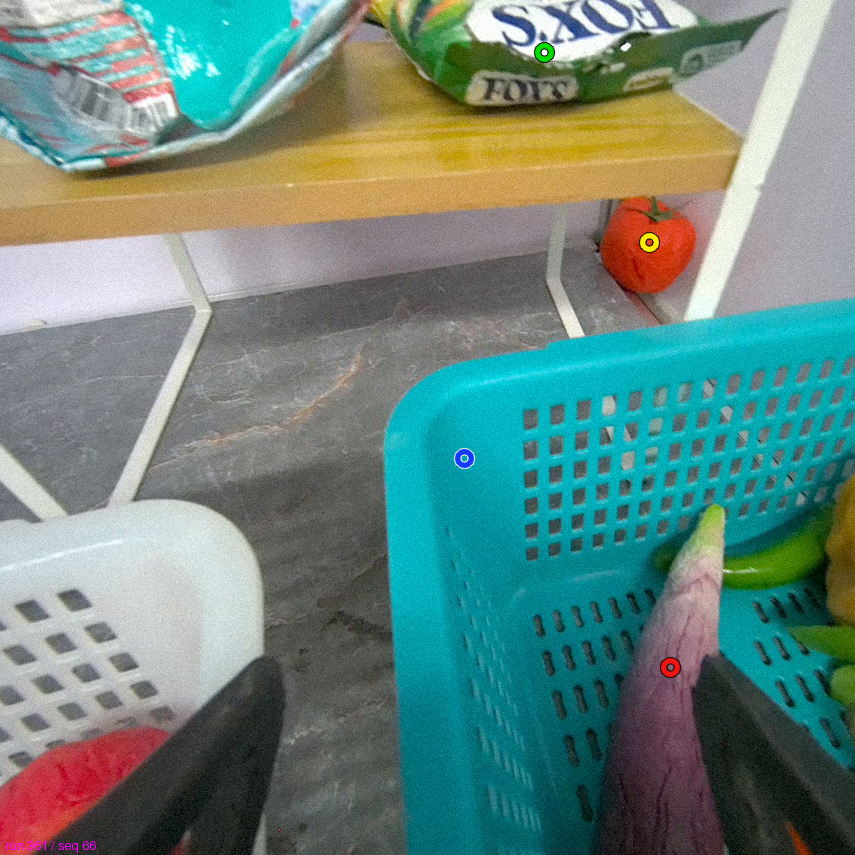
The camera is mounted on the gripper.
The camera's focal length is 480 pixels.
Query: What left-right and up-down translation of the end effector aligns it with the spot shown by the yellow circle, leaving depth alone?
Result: Translate 0.134 m right and 0.027 m up.
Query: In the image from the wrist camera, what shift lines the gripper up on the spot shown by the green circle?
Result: 0.022 m right and 0.117 m up to line up with the spot shown by the green circle.
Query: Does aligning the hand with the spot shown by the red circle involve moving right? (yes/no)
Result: Yes
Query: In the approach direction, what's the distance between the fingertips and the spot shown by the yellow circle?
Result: Roughly 0.337 m.
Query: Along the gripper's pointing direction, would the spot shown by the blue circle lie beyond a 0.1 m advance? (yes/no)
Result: No
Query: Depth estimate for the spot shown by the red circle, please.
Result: Roughly 0.171 m from the viewpoint.
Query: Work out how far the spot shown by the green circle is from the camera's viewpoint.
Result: 0.168 m.
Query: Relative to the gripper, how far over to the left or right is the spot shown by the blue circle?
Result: Just about 0.007 m left.
